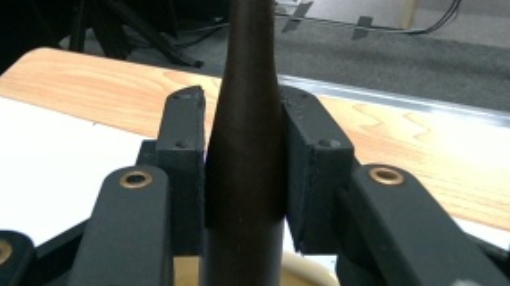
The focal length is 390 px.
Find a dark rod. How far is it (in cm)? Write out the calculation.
Location: (244, 147)
Edge pixels: (213, 127), (281, 131)
Span in the image = √((281 - 213)² + (131 - 127)²) = 68 px
Real span ≈ 1.6 cm
Depth = focal length · real span / span in the image = 390 · 1.6 / 68 = 9.2 cm
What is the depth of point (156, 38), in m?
1.378
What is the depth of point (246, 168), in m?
0.088
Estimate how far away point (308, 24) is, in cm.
151.5
